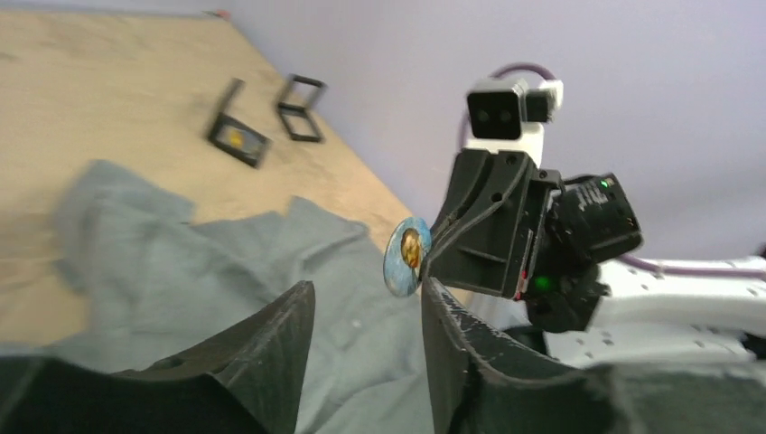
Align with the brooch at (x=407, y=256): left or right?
right
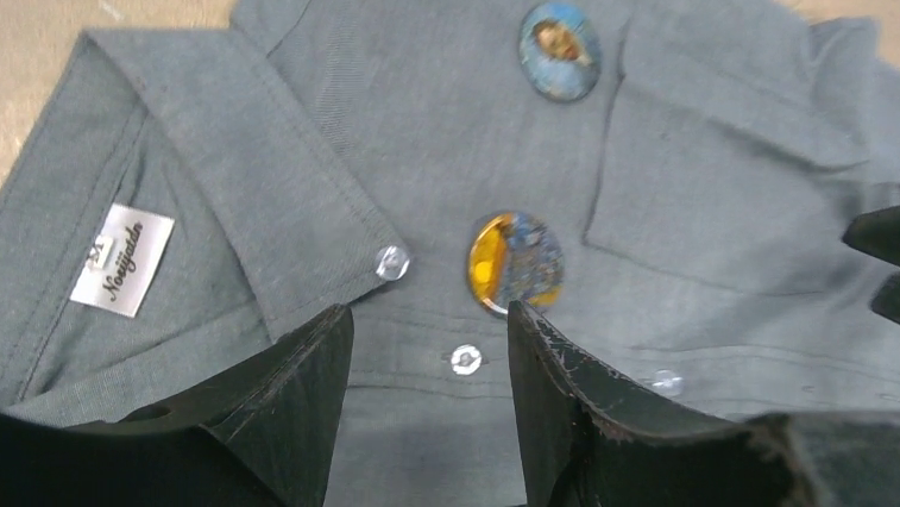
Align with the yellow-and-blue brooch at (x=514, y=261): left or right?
right
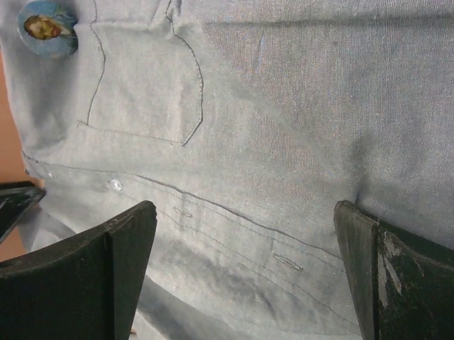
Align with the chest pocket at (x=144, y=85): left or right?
left
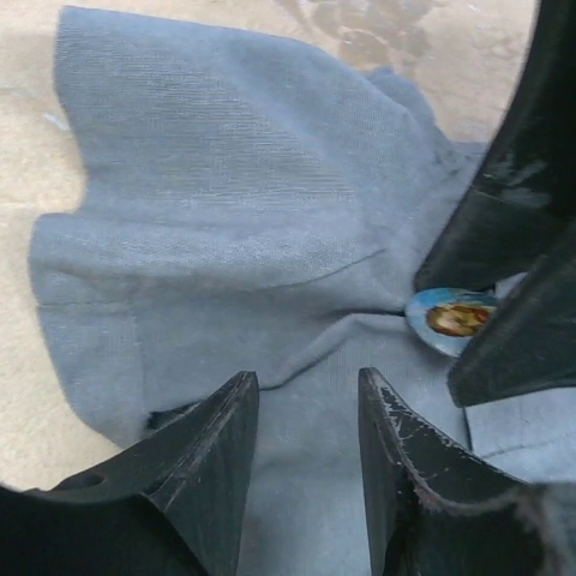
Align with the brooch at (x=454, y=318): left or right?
right
